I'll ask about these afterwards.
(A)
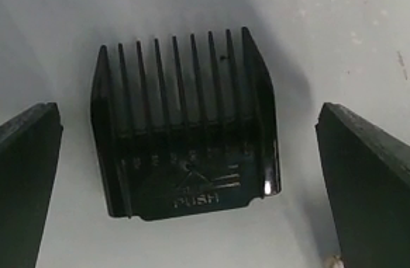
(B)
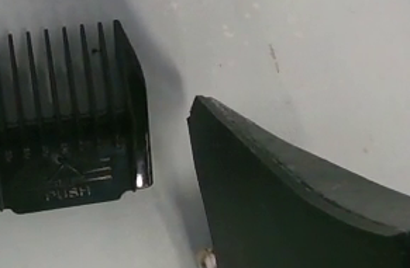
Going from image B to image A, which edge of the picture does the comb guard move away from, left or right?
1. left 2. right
1
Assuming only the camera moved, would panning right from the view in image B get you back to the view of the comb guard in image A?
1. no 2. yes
1
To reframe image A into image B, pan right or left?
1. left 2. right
2
